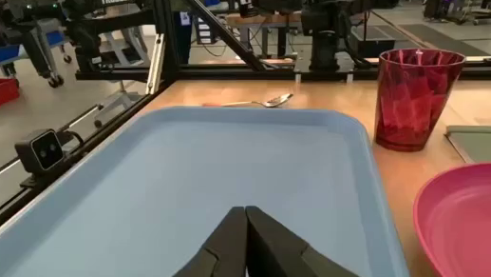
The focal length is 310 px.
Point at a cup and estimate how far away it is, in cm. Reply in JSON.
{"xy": [418, 72], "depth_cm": 34.7}
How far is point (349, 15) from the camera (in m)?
0.62
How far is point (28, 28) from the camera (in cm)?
69.7
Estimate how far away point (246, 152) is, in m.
0.42
